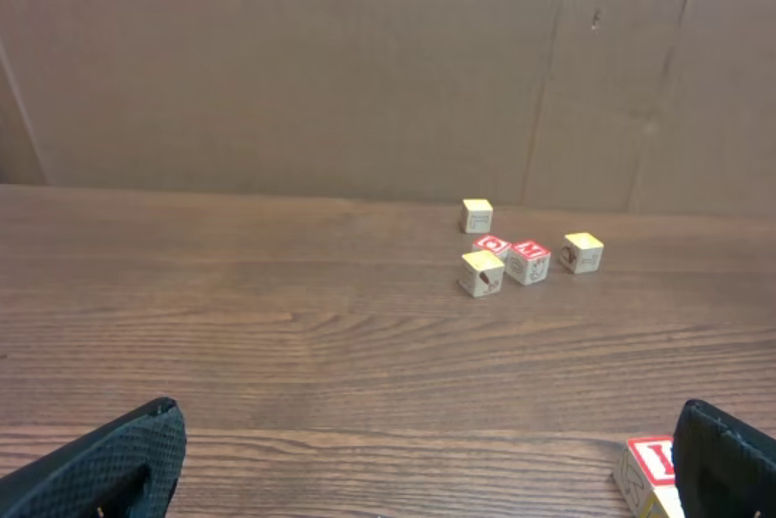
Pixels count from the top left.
Which direction and how far sideways to align the fingertips with the red-and-white block at (643, 474)?
=> 120 mm right.
Fingertips to the pale wooden letter cube at (483, 266), what's the distance?
=> Roughly 336 mm.
how much further does the gripper need to advance to be level with the red-and-white block at (643, 474)
=> Roughly 103 mm.
Looking through the gripper camera, what's the vertical distance between the gripper's aim line and the red-and-white block at (643, 474)?
=> 141 mm down.
